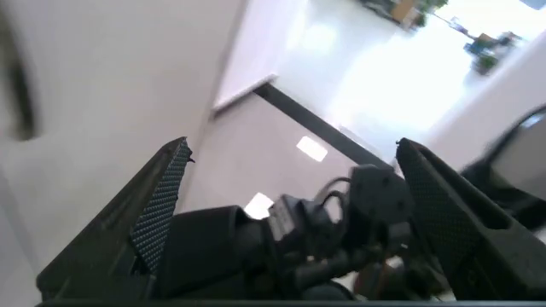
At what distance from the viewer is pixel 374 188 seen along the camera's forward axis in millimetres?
259

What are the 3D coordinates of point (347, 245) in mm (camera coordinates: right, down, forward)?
(74, 86, 271)

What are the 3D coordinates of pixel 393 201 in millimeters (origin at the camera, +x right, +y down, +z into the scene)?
(113, 41, 256)

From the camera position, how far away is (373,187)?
0.259m

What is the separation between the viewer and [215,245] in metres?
0.282

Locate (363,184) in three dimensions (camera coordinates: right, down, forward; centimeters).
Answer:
(8.6, 2.5, 25.9)

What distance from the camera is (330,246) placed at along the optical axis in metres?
0.264

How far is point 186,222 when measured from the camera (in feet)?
0.983

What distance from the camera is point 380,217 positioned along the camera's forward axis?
253mm

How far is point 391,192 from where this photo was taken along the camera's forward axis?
257 millimetres

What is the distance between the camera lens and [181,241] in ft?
0.945

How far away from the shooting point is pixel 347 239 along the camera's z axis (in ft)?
0.892
